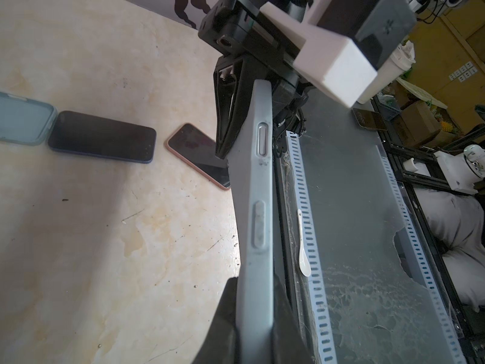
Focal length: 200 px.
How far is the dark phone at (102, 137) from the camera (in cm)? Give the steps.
Real size ~ 7.1 cm
Edges: (99, 157), (105, 118)
Size in pixels = sqrt((105 - 99)**2 + (157 - 118)**2) = 39 px
Distance = focal length * real size / size in pixels = 200 * 7.1 / 39 = 36.4 cm
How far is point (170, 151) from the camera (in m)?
0.397
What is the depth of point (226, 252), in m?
0.359
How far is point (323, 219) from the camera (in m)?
0.477
